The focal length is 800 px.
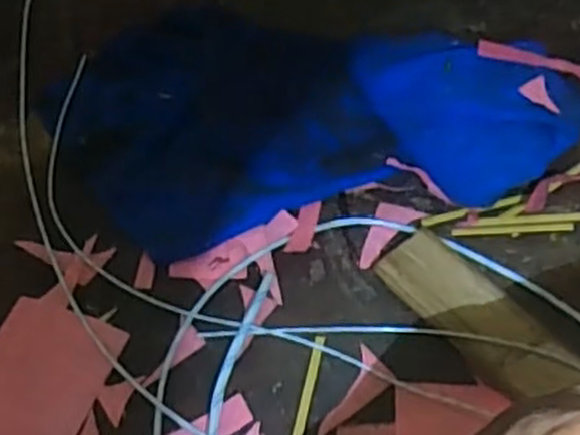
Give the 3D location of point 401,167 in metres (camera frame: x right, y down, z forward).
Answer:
(0.069, -0.031, 0.508)

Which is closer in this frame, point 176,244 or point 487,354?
point 487,354

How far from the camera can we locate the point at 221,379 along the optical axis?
0.43 meters

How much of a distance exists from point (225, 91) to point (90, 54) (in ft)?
0.39

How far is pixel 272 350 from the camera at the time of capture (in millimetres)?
452

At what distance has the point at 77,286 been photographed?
474mm

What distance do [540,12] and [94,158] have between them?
362 millimetres

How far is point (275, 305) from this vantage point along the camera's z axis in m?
0.47

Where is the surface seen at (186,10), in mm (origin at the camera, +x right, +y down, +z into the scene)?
(-81, -163, 621)

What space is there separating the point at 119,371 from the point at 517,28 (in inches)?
15.77

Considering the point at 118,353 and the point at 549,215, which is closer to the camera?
the point at 118,353

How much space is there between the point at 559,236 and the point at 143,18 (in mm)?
342

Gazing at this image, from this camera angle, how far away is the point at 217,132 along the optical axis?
536 millimetres

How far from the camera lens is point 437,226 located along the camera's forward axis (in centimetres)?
51.0

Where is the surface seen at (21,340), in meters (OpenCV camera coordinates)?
(-0.156, 0.071, 0.453)

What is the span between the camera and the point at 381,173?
0.52 metres

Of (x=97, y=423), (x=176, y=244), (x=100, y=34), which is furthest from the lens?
(x=100, y=34)

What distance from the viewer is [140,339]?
45.5cm

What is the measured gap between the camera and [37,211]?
1.642ft

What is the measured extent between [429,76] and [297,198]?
4.51 inches

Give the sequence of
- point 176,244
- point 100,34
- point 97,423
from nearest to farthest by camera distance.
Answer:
1. point 97,423
2. point 176,244
3. point 100,34

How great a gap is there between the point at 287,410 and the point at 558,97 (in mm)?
266

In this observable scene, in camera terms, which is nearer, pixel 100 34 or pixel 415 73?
pixel 415 73
